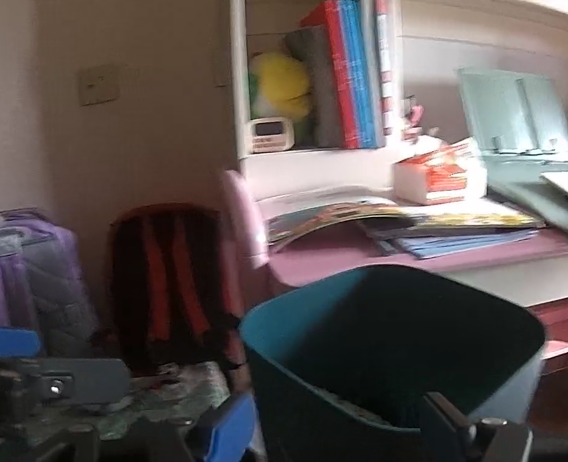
Q: Between the surface at (62, 157) and the purple backpack located at (14, 271), what's the distance, in mm? Tell me briefly.
A: ~292 millimeters
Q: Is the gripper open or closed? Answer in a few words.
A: It is open.
Q: Work out whether the surface at (113, 86) or the purple backpack located at (14, 271) is the more distant one. Answer in a sentence.
A: It's the surface at (113, 86).
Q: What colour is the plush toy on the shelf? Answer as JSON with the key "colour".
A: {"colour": "yellow"}
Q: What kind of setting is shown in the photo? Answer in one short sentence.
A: It is an indoor room with a cluttered desk and shelves.
Q: What's the depth of the surface at (409, 152) in this frame, in mm? Tell me briefly.
A: Looks like 853 millimeters.
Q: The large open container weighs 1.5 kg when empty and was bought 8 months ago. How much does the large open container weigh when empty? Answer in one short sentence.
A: It weighs 1.5 kg when empty.
